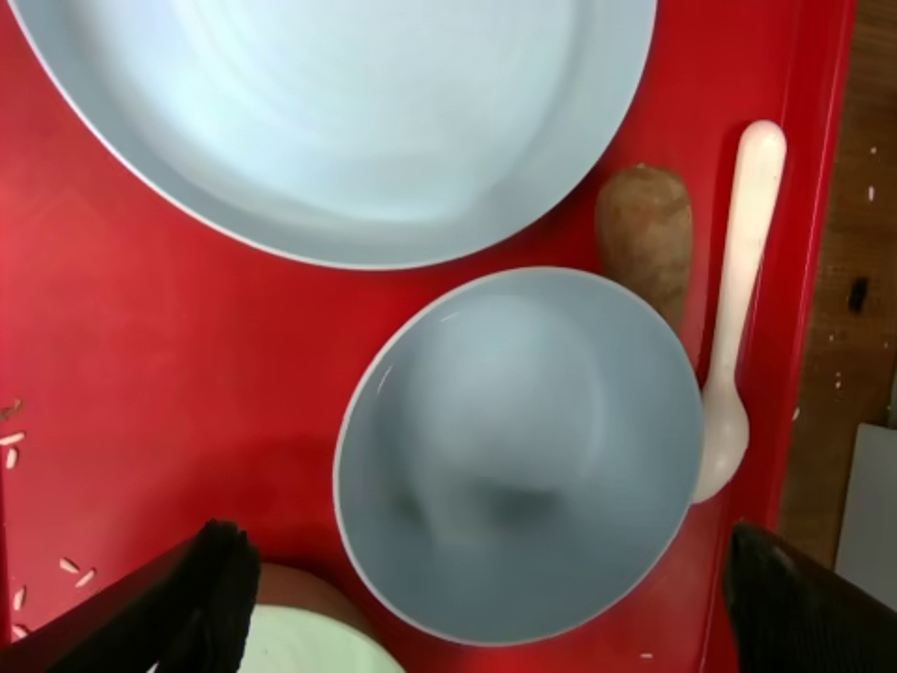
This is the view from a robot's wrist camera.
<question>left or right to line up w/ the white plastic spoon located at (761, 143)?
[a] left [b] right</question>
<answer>b</answer>
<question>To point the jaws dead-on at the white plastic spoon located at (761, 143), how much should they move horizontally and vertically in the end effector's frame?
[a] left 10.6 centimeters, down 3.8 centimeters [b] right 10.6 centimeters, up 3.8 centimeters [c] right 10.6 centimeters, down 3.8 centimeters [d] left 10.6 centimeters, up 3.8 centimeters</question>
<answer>b</answer>
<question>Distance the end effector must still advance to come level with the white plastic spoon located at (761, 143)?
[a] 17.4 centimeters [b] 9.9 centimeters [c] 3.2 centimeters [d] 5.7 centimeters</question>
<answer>a</answer>
